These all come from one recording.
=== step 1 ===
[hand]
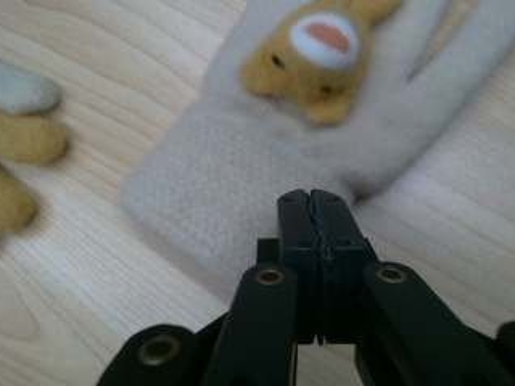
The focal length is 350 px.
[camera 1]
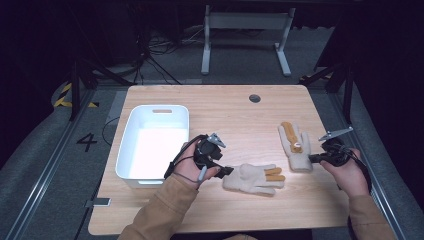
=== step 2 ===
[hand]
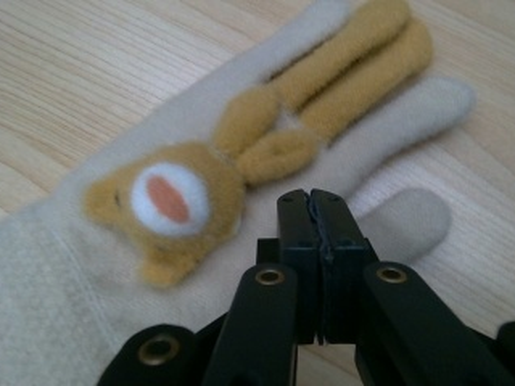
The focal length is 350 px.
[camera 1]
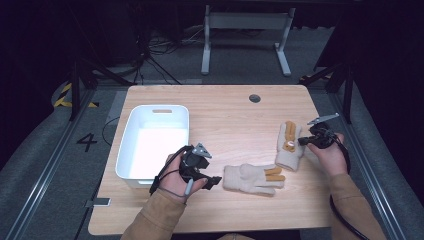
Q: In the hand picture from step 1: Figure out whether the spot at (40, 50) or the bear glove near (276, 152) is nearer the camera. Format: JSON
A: {"estimate": "bear glove near (276, 152)"}
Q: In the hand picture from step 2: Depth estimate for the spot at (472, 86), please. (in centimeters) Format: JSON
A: {"estimate_cm": 13.9}
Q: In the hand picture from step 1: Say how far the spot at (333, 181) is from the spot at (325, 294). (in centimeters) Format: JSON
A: {"estimate_cm": 5.6}
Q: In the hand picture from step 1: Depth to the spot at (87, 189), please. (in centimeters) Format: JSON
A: {"estimate_cm": 14.5}
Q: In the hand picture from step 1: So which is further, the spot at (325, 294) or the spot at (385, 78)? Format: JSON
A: {"estimate": "spot at (385, 78)"}
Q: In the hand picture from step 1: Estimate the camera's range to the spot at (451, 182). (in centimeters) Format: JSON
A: {"estimate_cm": 13.5}
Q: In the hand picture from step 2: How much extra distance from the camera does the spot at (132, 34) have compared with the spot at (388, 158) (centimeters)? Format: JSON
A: {"estimate_cm": 2.2}
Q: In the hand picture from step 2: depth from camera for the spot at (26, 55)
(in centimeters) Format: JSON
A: {"estimate_cm": 15.5}
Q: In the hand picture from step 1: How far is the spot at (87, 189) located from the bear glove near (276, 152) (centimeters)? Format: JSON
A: {"estimate_cm": 7.8}
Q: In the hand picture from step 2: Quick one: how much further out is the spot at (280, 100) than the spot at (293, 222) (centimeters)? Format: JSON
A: {"estimate_cm": 5.1}
